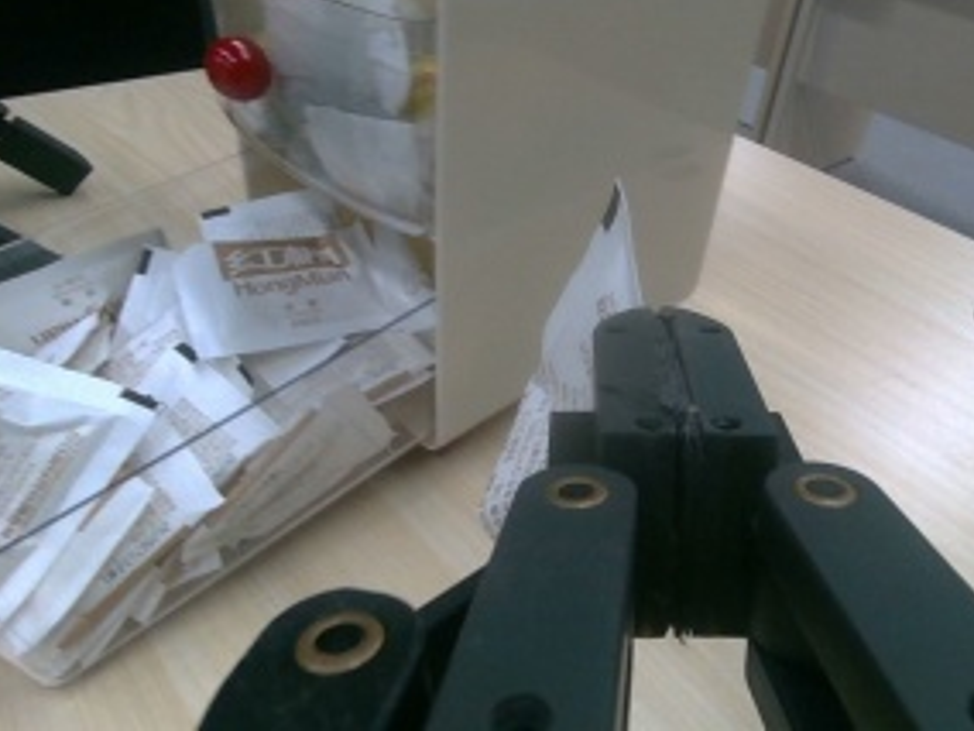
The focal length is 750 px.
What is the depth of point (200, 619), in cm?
22.1
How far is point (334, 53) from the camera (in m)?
0.19
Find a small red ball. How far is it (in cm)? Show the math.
Position in the image: (234, 60)
Endpoints: (207, 78), (266, 58)
Size in pixels = sqrt((266 - 207)^2 + (78 - 58)^2) = 62 px
True size ≈ 1.7 cm
Distance from the camera = focal length * true size / size in pixels = 750 * 1.7 / 62 = 20.6 cm
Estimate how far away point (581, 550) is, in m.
0.06
